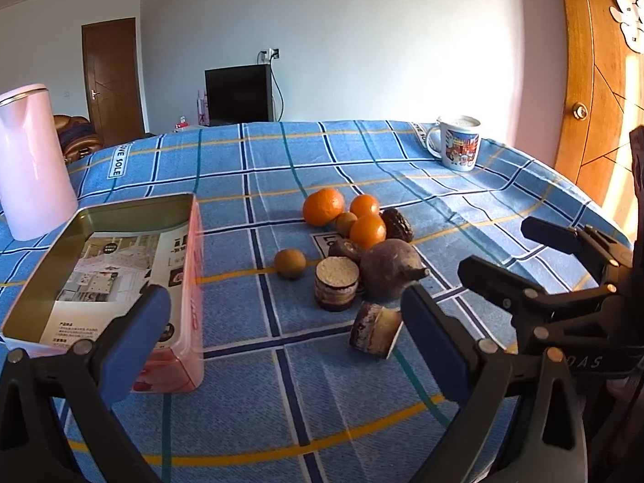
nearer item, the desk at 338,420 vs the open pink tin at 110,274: the desk
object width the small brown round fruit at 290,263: 2.9 cm
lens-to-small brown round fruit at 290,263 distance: 23.0 cm
